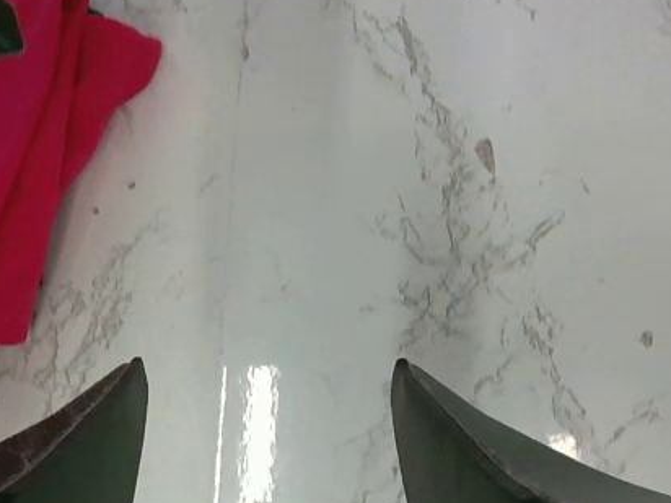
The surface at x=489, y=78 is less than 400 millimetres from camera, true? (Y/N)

Y

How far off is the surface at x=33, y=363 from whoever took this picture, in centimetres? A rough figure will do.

The depth is 30 centimetres.

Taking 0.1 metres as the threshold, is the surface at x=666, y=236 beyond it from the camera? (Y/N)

Y

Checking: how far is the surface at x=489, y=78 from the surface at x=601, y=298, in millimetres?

Best guess: 102 millimetres.

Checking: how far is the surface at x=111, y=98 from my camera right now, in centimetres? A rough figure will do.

Depth: 29 centimetres.

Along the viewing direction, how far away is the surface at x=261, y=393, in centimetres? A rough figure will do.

It's roughly 28 centimetres from the lens.

